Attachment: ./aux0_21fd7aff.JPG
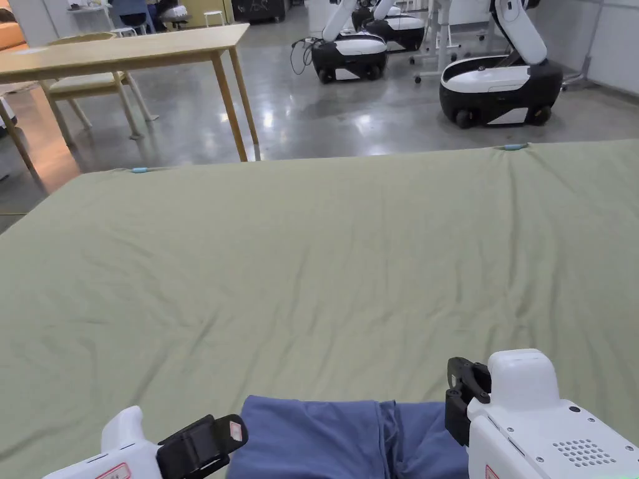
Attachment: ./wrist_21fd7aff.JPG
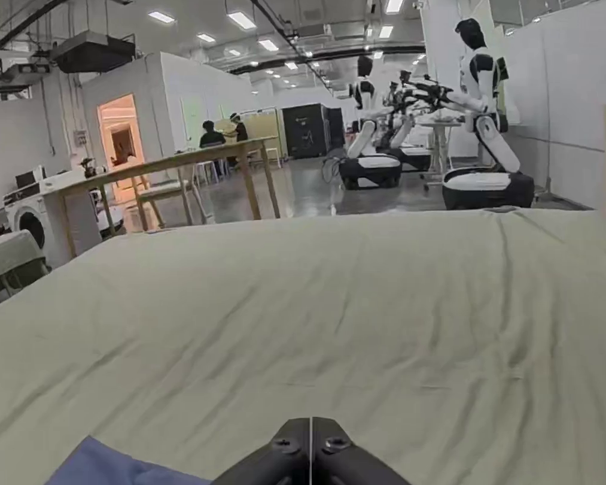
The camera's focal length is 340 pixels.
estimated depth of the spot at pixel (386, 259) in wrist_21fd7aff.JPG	0.71 m
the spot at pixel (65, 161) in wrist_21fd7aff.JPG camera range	6.37 m
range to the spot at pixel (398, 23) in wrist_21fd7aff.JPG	6.97 m
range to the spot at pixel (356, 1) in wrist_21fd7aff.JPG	7.10 m
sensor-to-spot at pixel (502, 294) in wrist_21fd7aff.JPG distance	0.51 m
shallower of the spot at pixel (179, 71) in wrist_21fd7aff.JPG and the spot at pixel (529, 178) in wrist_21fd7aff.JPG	the spot at pixel (529, 178) in wrist_21fd7aff.JPG
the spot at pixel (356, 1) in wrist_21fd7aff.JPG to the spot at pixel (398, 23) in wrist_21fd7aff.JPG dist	1.19 m
